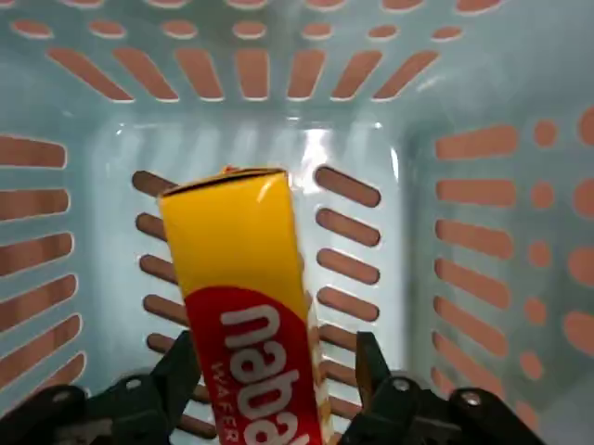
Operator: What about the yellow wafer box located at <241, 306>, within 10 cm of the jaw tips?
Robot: Yes
